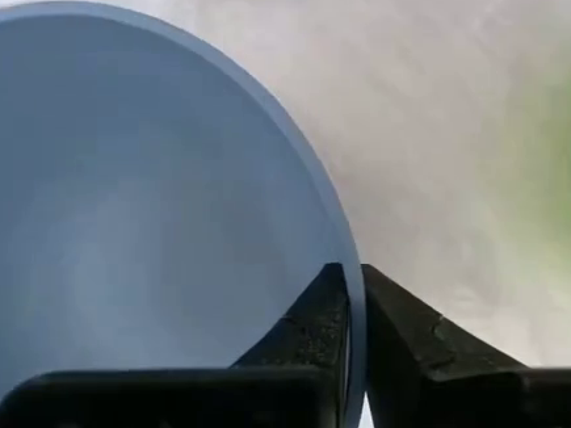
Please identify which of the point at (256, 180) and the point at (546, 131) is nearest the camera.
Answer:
The point at (256, 180)
